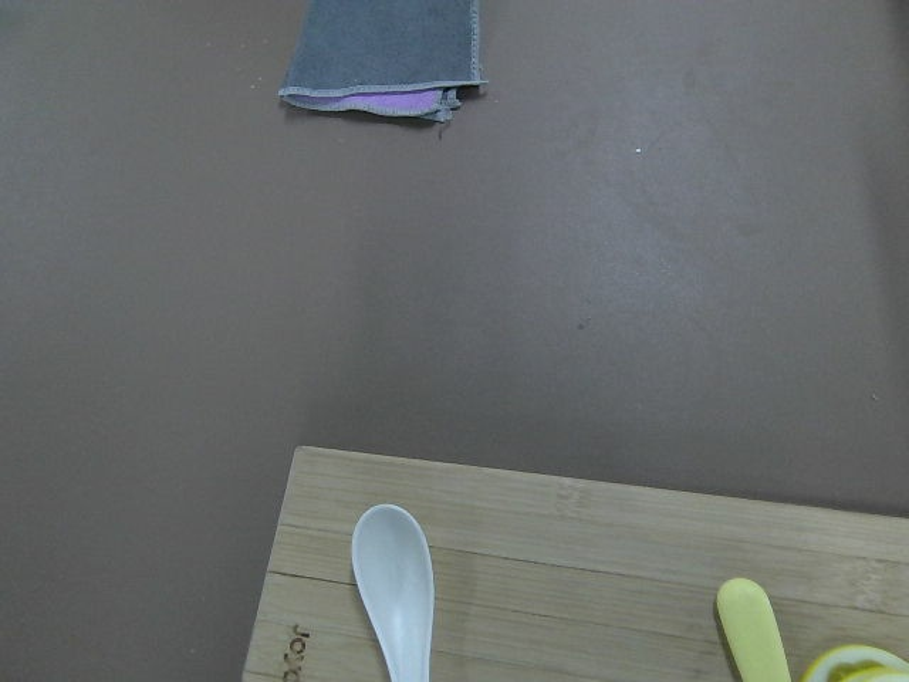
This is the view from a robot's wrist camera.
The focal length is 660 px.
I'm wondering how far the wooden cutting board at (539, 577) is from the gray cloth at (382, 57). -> about 13.6 inches
